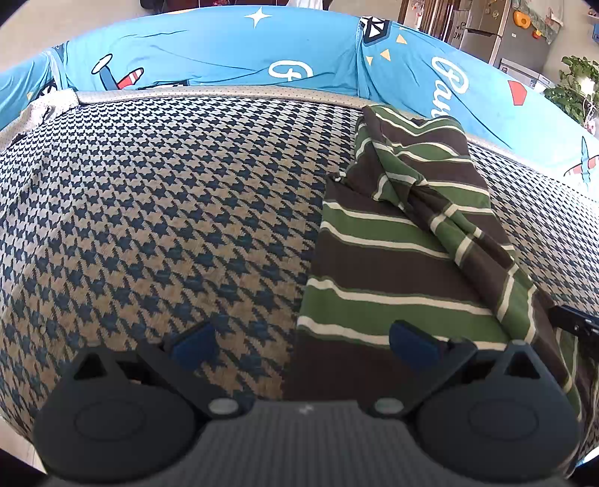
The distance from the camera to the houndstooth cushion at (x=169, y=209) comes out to 22.2 cm.
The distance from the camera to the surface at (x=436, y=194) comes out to 22.7 cm.
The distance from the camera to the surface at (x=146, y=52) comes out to 37.2 cm.
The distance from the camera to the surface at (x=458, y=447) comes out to 4.3 cm.
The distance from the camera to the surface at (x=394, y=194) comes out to 24.6 cm.
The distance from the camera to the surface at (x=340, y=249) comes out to 20.8 cm.
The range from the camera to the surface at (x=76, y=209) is 20.2 cm.
